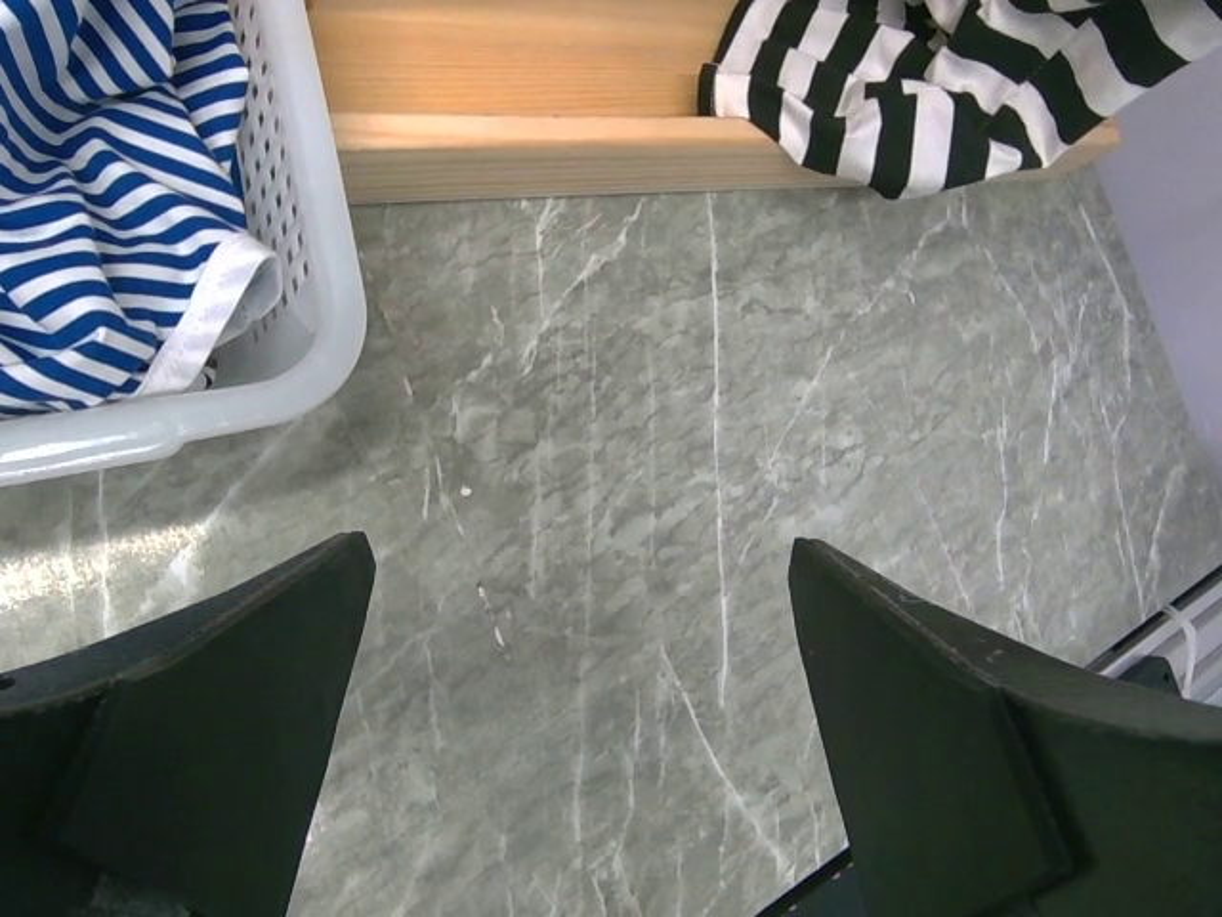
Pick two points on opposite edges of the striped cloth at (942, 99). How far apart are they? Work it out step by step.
Real size ≈ 21.1 cm
Opposite edges: (699, 99), (1131, 99)
Size in pixels = 1131 - 699 = 432 px
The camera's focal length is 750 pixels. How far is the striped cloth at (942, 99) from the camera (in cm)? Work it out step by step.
Depth = focal length · real size / size in pixels = 750 · 21.1 / 432 = 36.6 cm
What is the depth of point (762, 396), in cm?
43.4
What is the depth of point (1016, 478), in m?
0.511
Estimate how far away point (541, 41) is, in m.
0.405
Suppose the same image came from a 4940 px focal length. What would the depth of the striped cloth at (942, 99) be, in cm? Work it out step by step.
Depth = focal length · real size / size in pixels = 4940 · 21.1 / 432 = 241.3 cm
